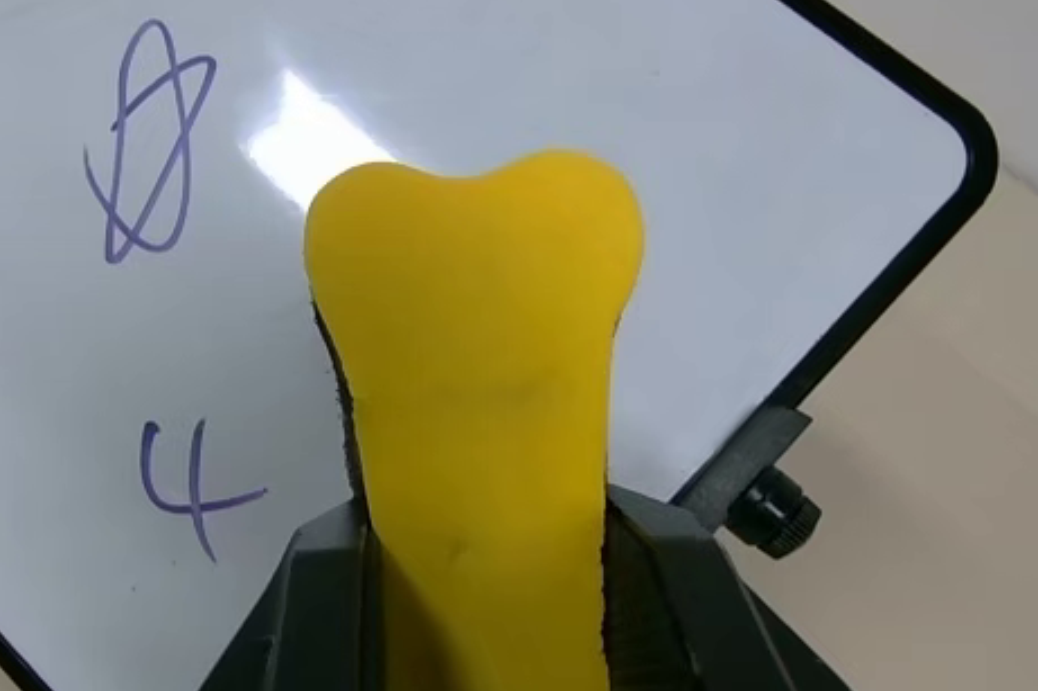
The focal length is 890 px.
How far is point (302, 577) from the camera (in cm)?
8.0
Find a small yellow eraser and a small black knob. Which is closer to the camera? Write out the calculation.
Small yellow eraser: pixel (469, 298), depth ≈ 8.6 cm
Small black knob: pixel (775, 518), depth ≈ 14.8 cm
Compare the depths: 8.6 < 14.8
Answer: small yellow eraser
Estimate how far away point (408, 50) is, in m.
0.170
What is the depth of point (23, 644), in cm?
17.7
